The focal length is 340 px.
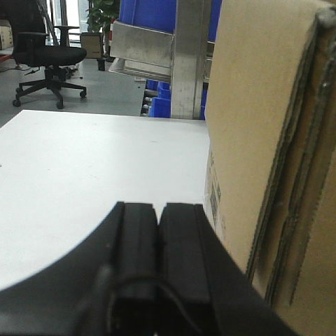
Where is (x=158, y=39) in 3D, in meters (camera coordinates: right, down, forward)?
(-0.021, -0.264, 0.698)

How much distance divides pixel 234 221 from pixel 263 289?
2.12 inches

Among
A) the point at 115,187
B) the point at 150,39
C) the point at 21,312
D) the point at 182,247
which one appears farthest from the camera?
the point at 150,39

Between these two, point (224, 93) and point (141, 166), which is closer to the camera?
point (224, 93)

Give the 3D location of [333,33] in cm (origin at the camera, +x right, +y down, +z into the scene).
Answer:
(5.2, -4.2, 11.0)

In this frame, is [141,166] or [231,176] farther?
[141,166]

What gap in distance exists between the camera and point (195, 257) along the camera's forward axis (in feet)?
0.271

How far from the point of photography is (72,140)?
60.8cm

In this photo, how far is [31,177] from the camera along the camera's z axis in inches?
19.24

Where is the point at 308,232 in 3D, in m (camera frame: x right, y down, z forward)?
(0.049, 0.023, 0.126)

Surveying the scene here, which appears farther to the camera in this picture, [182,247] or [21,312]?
[182,247]

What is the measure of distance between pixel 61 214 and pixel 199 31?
43.8cm

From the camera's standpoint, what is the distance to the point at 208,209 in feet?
1.193

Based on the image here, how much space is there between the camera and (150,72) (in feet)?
2.469

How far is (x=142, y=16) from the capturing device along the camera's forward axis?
68.8cm

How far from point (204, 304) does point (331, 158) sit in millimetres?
71

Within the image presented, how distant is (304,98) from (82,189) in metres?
0.397

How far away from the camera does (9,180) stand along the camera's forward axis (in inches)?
18.78

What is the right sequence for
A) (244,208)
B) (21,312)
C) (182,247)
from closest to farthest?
(21,312) → (182,247) → (244,208)

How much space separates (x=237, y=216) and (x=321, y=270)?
6.1 cm

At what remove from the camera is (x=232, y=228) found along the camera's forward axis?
0.208m

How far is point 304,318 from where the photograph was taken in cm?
15.1
